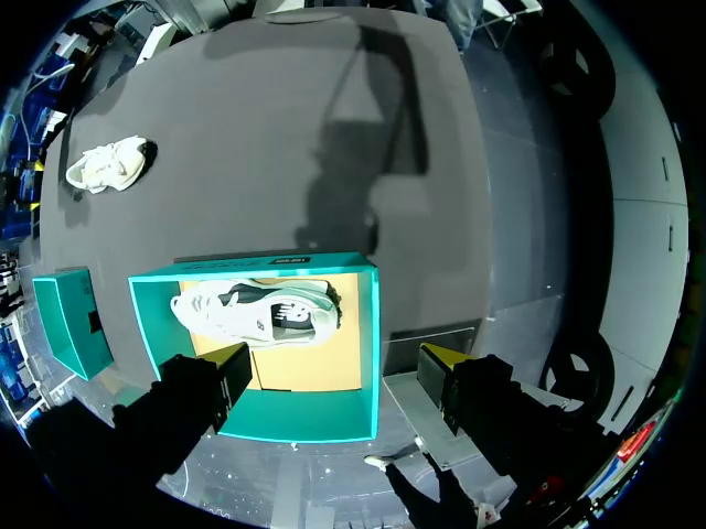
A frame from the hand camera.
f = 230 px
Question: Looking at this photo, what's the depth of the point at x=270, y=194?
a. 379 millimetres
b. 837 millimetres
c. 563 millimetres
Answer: a

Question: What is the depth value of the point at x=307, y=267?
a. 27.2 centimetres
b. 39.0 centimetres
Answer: a

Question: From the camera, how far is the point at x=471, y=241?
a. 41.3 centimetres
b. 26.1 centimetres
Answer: a

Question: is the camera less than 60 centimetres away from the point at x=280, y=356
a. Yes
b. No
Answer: a

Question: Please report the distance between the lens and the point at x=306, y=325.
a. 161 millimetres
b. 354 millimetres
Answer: b

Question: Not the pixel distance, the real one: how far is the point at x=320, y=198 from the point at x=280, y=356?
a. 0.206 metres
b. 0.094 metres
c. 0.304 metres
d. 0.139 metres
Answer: c

